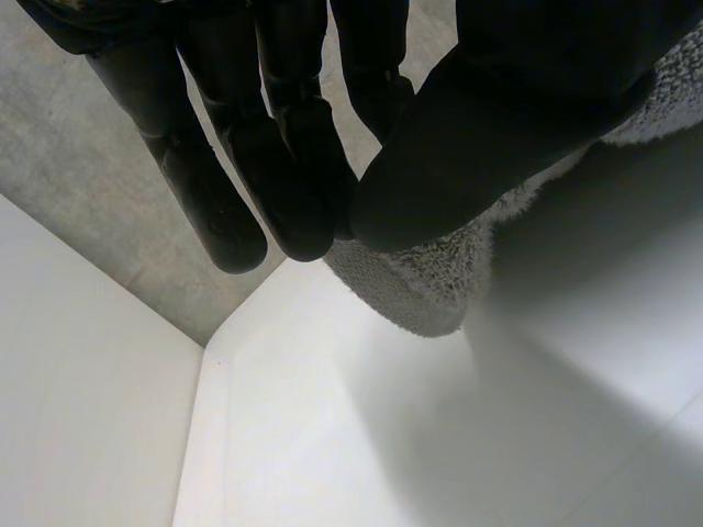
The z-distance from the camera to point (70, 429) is thirty-five centimetres.
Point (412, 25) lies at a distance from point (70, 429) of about sixty-two centimetres.
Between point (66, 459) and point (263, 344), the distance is twenty centimetres.
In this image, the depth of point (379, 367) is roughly twenty-eight centimetres.
